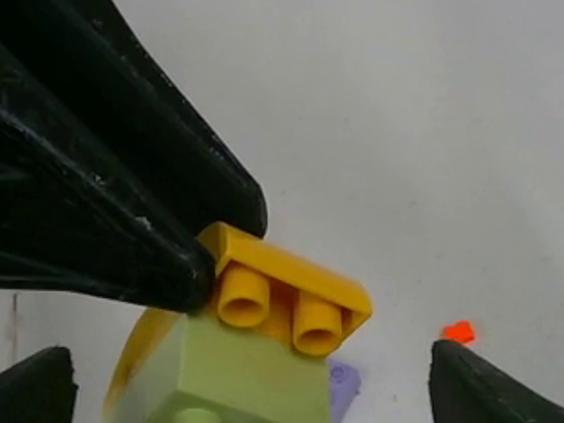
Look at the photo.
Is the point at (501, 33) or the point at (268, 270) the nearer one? point at (268, 270)
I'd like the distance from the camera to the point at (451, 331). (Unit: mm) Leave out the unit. 397
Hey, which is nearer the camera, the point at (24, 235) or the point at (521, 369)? point at (24, 235)
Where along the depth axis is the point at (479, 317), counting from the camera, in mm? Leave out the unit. 404
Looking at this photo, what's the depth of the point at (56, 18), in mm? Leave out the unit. 134
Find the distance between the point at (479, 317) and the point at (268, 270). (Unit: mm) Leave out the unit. 303
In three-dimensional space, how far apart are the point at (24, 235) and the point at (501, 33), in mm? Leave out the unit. 468
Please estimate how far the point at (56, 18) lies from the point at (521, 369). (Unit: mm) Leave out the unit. 324
